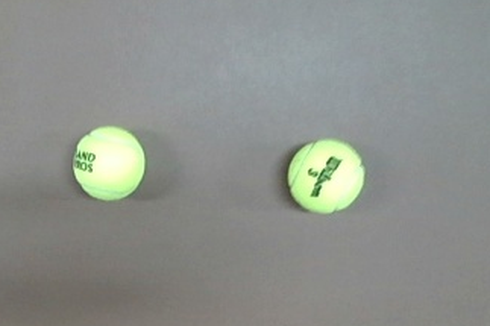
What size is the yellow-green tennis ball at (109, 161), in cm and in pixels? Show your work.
Physical size ≈ 6.7 cm
Opposite edges: (109, 126), (109, 199)
Size in the image = 199 − 126 = 73 px
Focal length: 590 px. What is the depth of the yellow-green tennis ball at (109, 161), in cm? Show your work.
Depth = focal length × physical size ÷ size in the image = 590 × 6.7 ÷ 73 = 54.2 cm
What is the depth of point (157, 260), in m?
0.606
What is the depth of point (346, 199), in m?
0.530
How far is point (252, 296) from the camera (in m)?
0.611
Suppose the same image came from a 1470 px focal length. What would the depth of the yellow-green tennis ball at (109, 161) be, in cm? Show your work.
Depth = focal length × physical size ÷ size in the image = 1470 × 6.7 ÷ 73 = 134.9 cm
